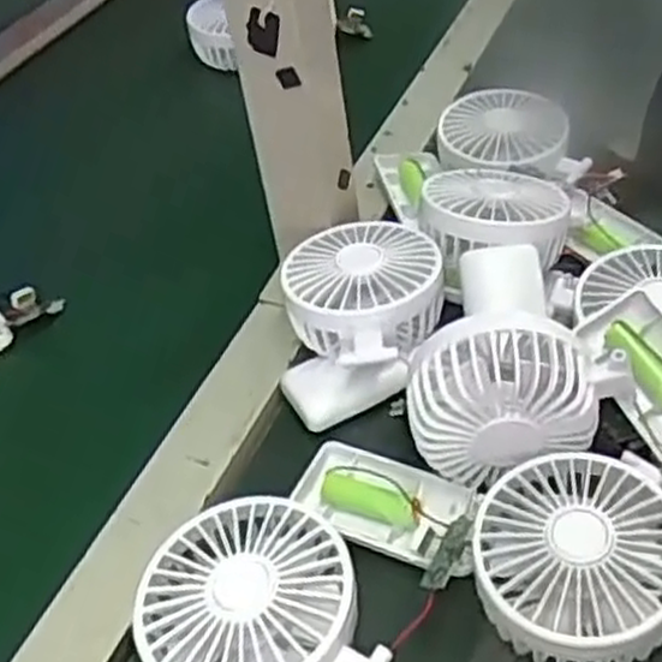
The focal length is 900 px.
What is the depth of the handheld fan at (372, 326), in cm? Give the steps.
Opposite edges: (349, 222), (349, 419)
Real span ≈ 10.8 cm
Span in the image = 419 - 222 = 197 px
Depth = focal length * real span / span in the image = 900 * 10.8 / 197 = 49.3 cm
